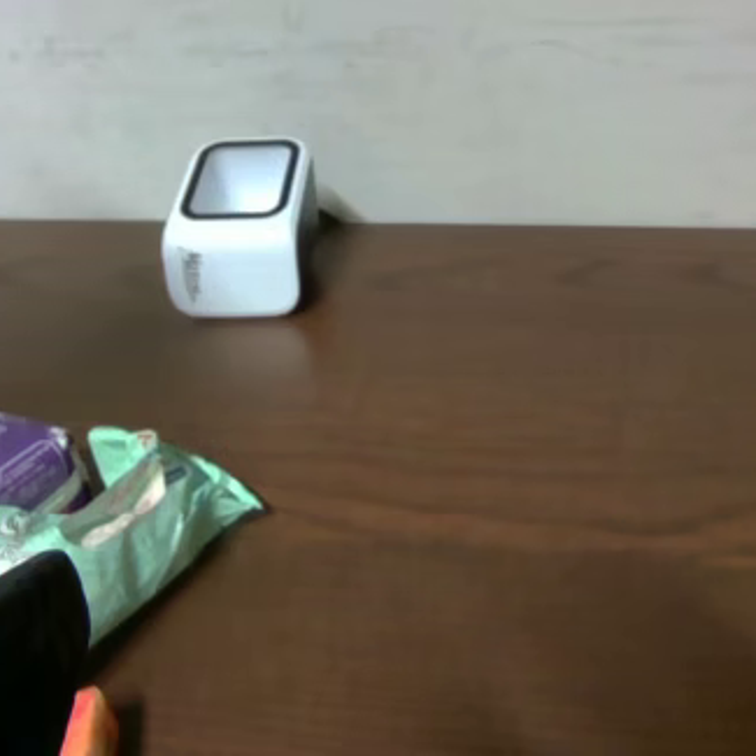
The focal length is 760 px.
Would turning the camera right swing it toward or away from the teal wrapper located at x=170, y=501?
away from
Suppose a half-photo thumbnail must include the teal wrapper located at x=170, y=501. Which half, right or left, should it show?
left
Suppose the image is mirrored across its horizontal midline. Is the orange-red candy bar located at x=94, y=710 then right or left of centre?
left
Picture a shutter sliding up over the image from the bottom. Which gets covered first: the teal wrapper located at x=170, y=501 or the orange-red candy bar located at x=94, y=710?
the orange-red candy bar
